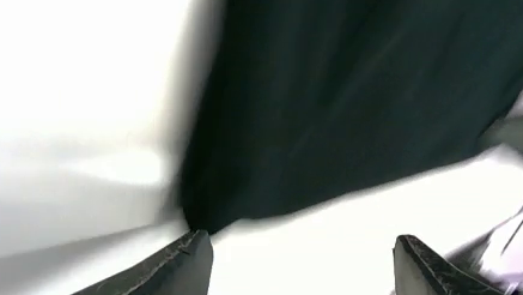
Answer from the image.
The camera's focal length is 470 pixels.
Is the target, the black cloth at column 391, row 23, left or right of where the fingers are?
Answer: right
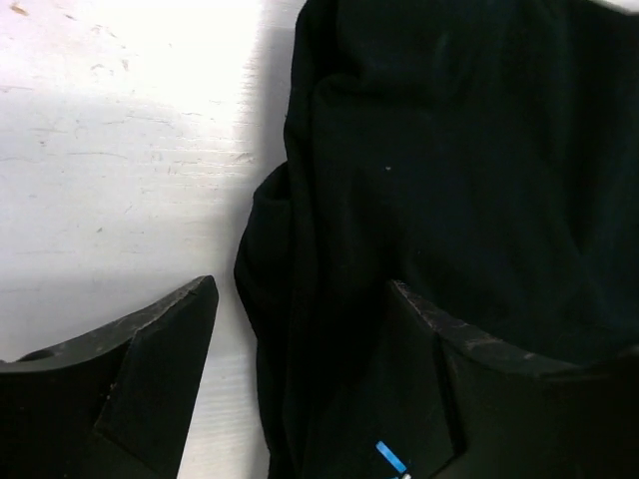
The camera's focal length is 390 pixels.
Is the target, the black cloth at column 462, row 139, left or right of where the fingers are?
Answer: right
